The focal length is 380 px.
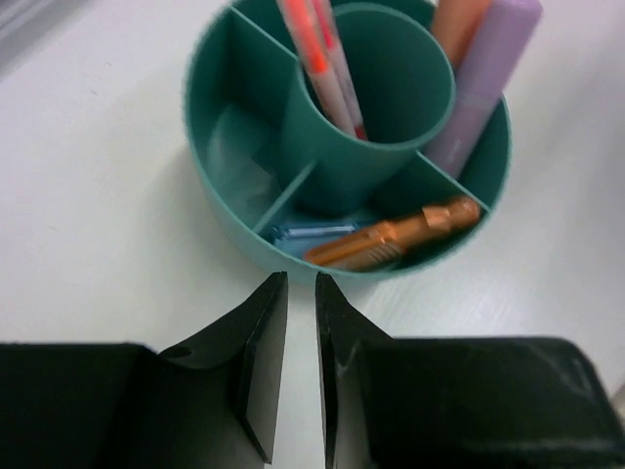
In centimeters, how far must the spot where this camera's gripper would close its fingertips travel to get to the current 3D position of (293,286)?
8.8

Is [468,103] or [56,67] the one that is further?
[56,67]

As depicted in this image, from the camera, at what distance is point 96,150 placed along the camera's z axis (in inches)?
9.18

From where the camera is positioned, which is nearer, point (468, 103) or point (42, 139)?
point (468, 103)

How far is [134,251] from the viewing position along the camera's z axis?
22.4 cm

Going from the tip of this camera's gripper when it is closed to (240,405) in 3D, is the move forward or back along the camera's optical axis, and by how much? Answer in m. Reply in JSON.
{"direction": "back", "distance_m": 0.087}

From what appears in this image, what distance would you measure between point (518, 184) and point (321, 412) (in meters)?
0.213

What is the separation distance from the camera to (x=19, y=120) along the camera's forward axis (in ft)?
0.752

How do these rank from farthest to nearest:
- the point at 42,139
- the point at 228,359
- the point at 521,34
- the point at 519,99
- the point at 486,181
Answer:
the point at 519,99
the point at 42,139
the point at 486,181
the point at 521,34
the point at 228,359

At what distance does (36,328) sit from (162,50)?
0.620 ft

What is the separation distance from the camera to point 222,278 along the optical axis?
23.0cm

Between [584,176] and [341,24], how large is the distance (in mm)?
249

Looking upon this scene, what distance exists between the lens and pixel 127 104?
24.3 cm

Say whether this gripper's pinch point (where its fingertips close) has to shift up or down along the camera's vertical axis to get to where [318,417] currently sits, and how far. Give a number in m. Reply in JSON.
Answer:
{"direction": "down", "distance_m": 0.088}

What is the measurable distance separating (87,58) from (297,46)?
7.43 inches

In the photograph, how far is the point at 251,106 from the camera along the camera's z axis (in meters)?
0.227

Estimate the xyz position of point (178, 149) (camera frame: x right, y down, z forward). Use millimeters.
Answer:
(-88, -55, 243)

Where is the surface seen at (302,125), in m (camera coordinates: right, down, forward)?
(-0.005, -0.042, 0.147)

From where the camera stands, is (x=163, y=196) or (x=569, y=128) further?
(x=569, y=128)

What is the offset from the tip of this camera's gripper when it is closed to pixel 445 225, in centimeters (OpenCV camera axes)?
(6.3, -2.3, 1.6)

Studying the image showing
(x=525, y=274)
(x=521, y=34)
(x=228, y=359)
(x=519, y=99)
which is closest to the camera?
(x=228, y=359)

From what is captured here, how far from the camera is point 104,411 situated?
0.100ft

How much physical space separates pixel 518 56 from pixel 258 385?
16.8 cm

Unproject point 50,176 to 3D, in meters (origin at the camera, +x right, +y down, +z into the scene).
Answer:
(-0.158, -0.035, 0.225)

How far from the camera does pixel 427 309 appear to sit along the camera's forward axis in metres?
0.249

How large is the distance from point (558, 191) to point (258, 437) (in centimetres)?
29.7

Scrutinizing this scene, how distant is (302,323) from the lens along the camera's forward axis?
0.762 ft
